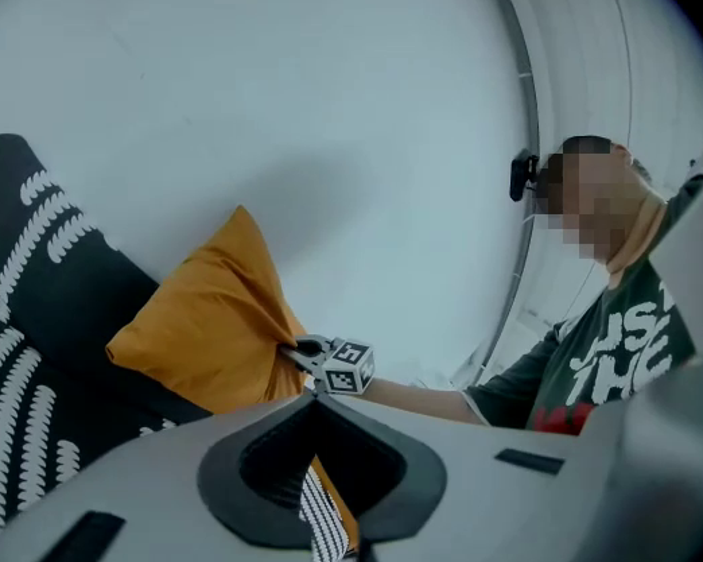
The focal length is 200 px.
Is the point at [485, 281] nearer to the point the photo was taken from than the point at [453, 345]? Return JSON.
Answer:
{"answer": true}
Which is closer to the camera if you compare the point at [437, 282] and the point at [428, 380]? Return JSON.
Answer:
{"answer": "point at [437, 282]"}
Distance, the point at [428, 380] to the point at [453, 345], in mm? Return JSON.
Answer:
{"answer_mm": 516}
Which is closer to where the photo was taken from, the point at [236, 170] or the point at [377, 134]? Return JSON.
Answer:
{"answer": "point at [236, 170]"}
Depth reading at the point at [381, 386], in mm? Return JSON.
Answer:
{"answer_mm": 366}
